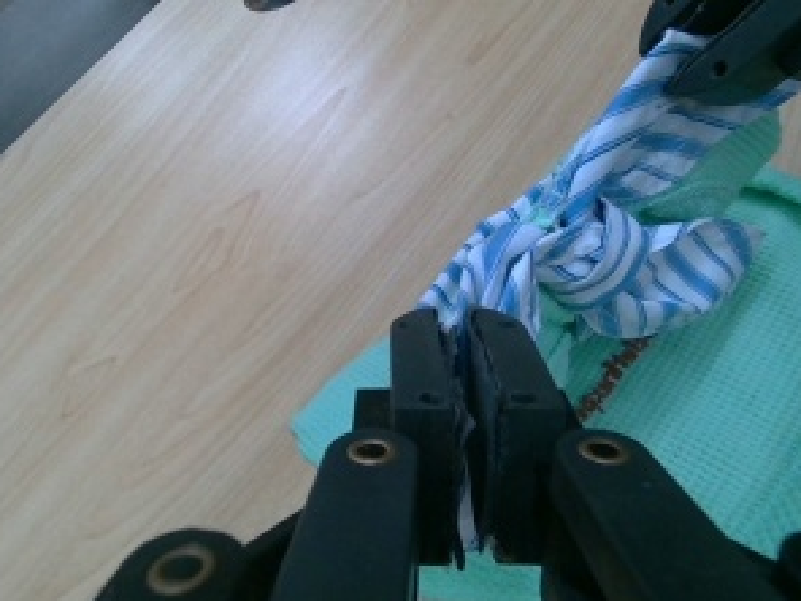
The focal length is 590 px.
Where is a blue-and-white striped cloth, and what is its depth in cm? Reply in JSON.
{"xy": [618, 245], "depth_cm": 13.0}
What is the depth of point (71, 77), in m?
1.343
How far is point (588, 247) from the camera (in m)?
0.129
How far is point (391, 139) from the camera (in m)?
0.270
